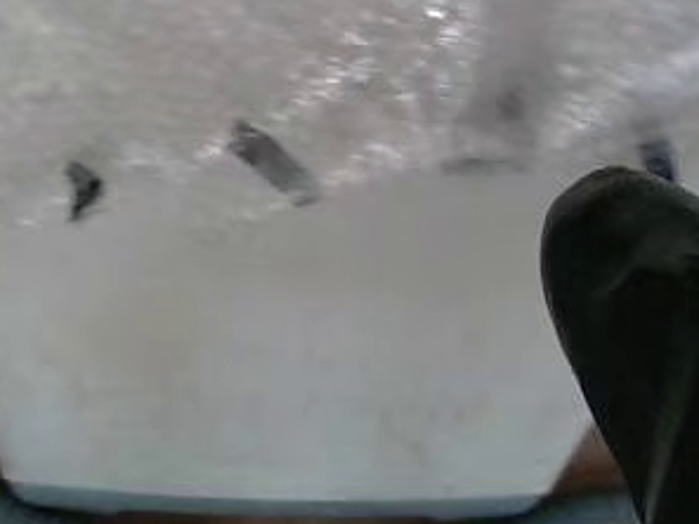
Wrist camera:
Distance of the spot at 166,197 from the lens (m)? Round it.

That's 0.46 metres.

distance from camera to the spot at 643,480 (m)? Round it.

About 0.09 metres from the camera.

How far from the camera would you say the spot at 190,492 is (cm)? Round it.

Its depth is about 87 centimetres.

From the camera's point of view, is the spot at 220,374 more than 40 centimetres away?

yes

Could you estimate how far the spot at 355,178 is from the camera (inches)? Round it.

Maybe 17 inches.

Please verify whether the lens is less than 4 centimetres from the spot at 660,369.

no

